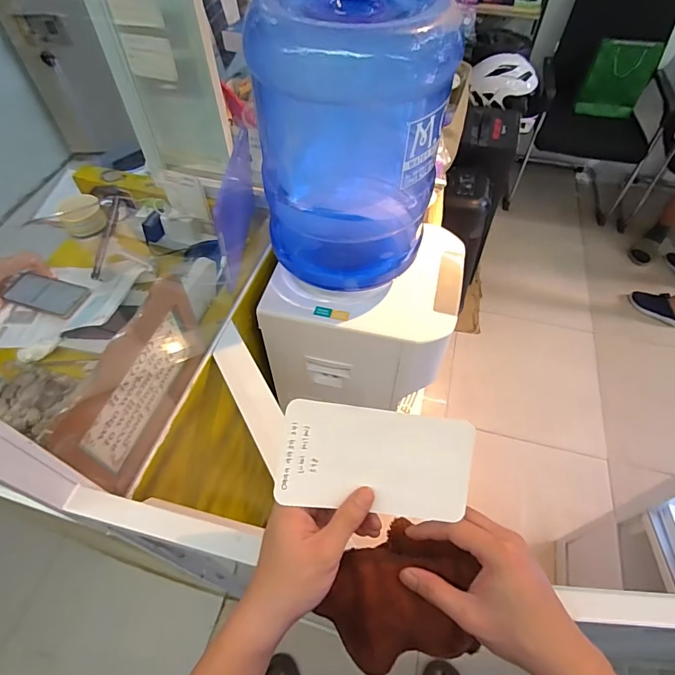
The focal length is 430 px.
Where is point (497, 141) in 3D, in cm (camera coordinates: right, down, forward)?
(59.3, -72.5, 157.1)

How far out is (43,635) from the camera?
127.0 centimetres

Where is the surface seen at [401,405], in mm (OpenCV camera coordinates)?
(166, 177, 1101)

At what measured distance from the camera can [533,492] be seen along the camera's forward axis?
1.53 meters

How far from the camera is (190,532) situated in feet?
1.34

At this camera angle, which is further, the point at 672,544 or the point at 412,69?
the point at 672,544

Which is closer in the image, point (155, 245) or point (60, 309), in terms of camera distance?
point (60, 309)

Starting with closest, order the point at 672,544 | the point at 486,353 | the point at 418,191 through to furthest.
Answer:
the point at 418,191 < the point at 672,544 < the point at 486,353

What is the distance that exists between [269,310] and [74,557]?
120.4 centimetres

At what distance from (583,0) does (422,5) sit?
2254 millimetres

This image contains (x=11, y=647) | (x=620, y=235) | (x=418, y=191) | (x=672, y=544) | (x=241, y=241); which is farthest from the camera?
(x=620, y=235)

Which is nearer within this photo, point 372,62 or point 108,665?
point 372,62

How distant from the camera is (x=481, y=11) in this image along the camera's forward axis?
6.523 ft

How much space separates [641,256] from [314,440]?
254.0cm

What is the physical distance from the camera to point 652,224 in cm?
214.9

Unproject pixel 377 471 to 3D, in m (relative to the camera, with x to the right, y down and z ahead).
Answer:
(0.034, 0.114, 0.363)

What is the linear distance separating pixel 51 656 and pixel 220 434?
3.650 ft

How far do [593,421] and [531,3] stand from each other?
6.110 ft

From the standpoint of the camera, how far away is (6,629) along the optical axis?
1244 mm

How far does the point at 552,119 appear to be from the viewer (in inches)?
94.20

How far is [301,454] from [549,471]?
1490 mm

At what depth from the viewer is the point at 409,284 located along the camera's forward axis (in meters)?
0.77

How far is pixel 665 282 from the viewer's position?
6.819 feet
